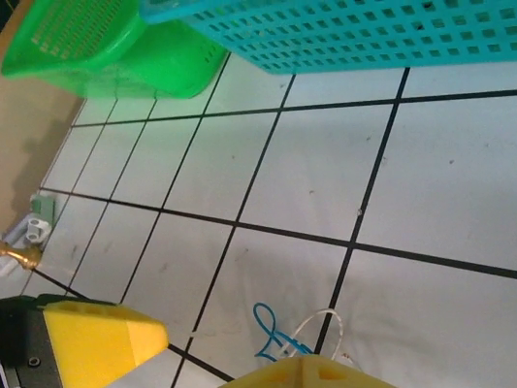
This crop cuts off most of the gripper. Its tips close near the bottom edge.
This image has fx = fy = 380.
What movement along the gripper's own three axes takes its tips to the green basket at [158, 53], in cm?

11.8 left, 6.7 up and 29.2 forward

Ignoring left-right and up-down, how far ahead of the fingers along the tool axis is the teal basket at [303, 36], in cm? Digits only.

20.2

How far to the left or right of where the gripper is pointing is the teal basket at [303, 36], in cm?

0.4 right

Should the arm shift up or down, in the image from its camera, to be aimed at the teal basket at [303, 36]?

up

